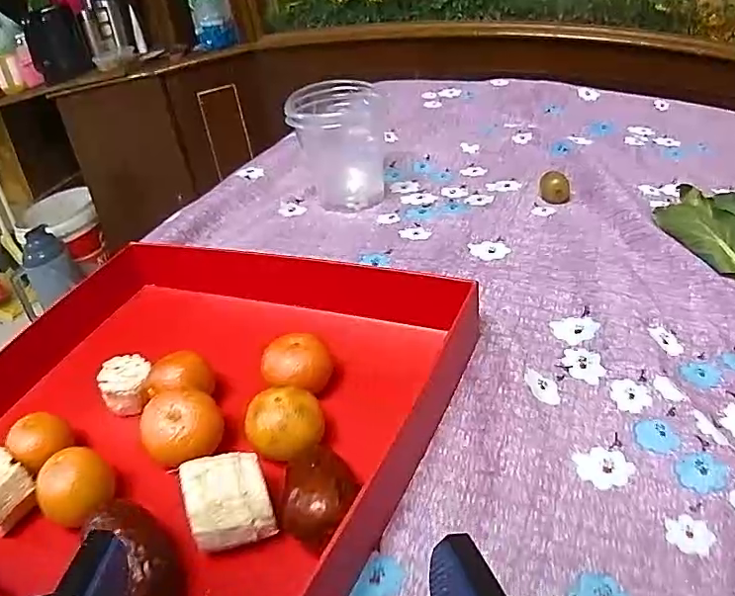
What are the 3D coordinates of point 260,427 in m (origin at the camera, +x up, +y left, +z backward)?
(-0.053, 0.044, -0.243)

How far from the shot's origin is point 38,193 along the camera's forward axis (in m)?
1.973

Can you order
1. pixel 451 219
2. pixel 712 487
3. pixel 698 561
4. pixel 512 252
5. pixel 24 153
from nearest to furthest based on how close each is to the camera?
1. pixel 698 561
2. pixel 712 487
3. pixel 512 252
4. pixel 451 219
5. pixel 24 153

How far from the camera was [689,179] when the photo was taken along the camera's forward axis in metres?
0.463

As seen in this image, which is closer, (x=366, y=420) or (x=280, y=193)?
(x=366, y=420)

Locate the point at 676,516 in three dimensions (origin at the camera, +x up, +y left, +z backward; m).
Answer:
(-0.081, -0.127, -0.210)

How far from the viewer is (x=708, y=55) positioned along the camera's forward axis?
1069mm

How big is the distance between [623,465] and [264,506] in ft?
0.492

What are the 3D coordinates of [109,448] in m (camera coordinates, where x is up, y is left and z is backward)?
(-0.072, 0.126, -0.272)

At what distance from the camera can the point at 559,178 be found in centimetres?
43.5

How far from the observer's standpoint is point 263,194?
1.641ft

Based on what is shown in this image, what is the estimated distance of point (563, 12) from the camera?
1.218 meters

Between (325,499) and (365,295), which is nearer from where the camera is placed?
(325,499)

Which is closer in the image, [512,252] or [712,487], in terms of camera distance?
[712,487]

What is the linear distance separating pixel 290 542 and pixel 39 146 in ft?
7.138

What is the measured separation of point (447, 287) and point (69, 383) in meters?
0.219

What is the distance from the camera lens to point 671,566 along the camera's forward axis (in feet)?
0.630

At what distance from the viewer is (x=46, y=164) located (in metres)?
1.989

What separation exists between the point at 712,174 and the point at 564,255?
0.746ft

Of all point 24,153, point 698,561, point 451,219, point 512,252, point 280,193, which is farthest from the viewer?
point 24,153

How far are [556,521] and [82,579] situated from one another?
0.185m

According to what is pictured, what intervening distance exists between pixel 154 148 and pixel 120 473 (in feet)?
4.789

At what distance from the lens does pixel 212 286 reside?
375mm
